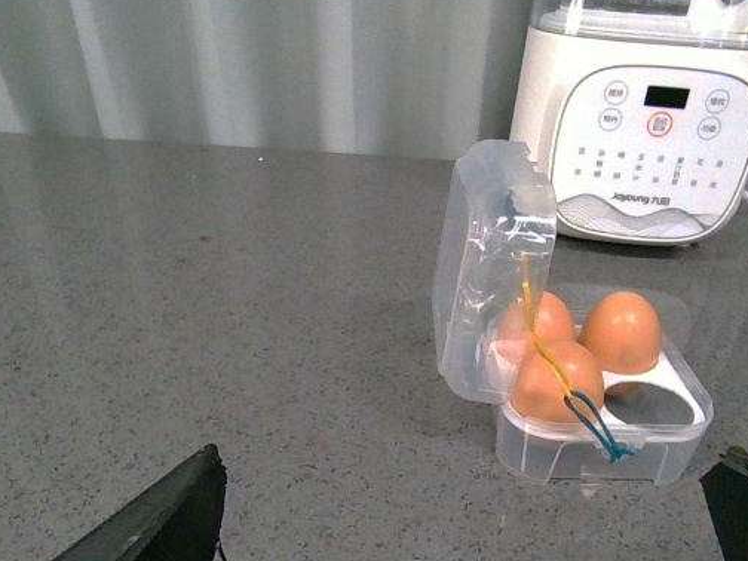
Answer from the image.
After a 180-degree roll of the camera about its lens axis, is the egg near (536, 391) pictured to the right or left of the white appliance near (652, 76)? right
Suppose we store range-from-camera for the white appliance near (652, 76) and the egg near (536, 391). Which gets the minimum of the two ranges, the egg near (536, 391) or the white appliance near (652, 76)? the egg
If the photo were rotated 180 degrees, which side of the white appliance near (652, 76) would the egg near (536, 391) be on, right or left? right
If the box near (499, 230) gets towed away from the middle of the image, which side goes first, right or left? right
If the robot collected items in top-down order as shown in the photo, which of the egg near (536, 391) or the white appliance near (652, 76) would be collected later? the egg
